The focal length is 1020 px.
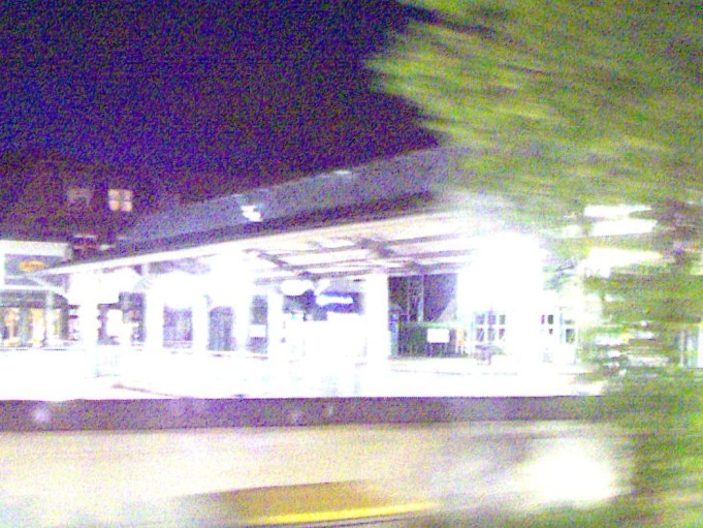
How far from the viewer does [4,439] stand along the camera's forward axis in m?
5.99

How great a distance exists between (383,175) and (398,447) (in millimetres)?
15365

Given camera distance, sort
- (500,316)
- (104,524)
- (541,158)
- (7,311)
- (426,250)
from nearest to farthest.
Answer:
1. (104,524)
2. (541,158)
3. (426,250)
4. (7,311)
5. (500,316)

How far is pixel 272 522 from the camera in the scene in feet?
16.6

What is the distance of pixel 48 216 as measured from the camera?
57757mm

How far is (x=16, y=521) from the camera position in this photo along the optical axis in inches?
236

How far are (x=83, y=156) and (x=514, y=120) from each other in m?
57.8

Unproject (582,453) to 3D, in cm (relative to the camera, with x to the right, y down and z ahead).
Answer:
(193, 155, 889)

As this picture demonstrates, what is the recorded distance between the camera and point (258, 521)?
5.00m

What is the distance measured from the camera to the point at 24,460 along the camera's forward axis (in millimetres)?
6058

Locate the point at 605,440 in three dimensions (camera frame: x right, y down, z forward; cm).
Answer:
(213, 146, 898)

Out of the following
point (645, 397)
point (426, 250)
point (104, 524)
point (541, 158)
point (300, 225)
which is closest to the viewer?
point (104, 524)

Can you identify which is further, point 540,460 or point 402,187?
point 402,187

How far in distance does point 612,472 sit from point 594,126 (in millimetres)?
2578

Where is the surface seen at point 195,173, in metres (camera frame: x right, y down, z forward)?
(-10.34, -5.77, 66.97)

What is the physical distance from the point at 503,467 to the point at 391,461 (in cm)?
113

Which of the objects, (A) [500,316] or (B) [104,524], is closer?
(B) [104,524]

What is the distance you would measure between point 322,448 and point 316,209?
14.6 m

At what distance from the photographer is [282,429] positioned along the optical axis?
7139 mm

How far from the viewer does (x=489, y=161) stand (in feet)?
24.5

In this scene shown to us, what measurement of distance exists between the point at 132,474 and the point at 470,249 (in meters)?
2.56

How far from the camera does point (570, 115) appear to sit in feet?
22.7

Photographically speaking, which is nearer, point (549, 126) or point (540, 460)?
point (549, 126)
